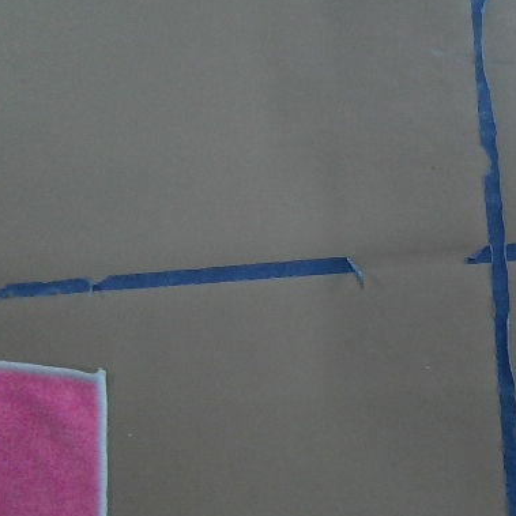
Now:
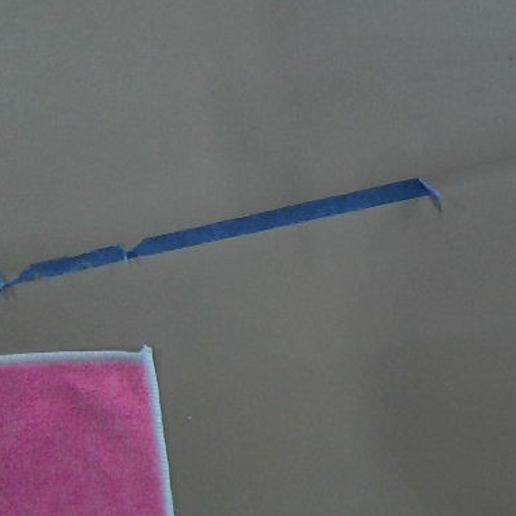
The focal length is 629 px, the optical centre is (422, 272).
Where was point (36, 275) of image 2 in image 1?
[10, 294]
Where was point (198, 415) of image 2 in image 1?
[137, 434]
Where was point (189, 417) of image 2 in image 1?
[130, 434]
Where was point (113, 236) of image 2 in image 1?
[83, 269]
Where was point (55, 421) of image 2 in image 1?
[12, 423]
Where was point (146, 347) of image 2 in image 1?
[101, 370]
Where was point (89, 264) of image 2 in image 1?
[58, 291]
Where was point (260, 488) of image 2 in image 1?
[184, 503]
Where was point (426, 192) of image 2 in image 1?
[352, 270]
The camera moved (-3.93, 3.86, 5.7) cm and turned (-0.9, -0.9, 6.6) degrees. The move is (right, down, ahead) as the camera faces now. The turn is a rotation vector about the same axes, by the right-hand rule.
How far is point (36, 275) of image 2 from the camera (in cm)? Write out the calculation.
Same point in image 1: (10, 294)
Lens distortion: small
Corrected for the turn = (10, 294) rotated by (0.9, 0.9, -6.6) degrees = (29, 330)
Shift in y = 330 - 275 = 55 px
Pixels from centre = 330 - 272 = 58 px
Depth = (focal length · move down - pixels from centre · move ahead) / shift = (629 · 3.86 - 58 · 5.7) / 55 = (2427.94 - 330.6) / 55 = 2097.34 / 55 = 38.1 cm
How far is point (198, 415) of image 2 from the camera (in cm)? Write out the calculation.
Same point in image 1: (137, 434)
Lens distortion: small
Corrected for the turn = (137, 434) rotated by (0.9, 0.9, -6.6) degrees = (170, 453)
Shift in y = 453 - 415 = 38 px
Pixels from centre = 453 - 272 = 181 px
Depth = (focal length · move down - pixels from centre · move ahead) / shift = (629 · 3.86 - 181 · 5.7) / 38 = (2427.94 - 1031.7) / 38 = 1396.24 / 38 = 36.7 cm
